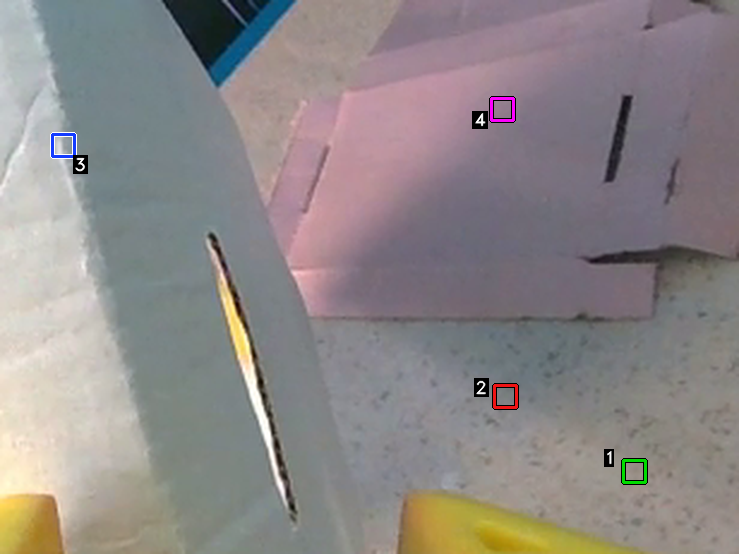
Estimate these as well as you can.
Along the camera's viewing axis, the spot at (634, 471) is 378mm out.
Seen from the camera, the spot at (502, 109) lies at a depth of 516mm.
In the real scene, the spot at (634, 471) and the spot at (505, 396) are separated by 70mm, point to point.
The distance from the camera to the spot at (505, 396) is 432mm.
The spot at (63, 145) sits 95mm from the camera.
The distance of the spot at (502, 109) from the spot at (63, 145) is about 440mm.
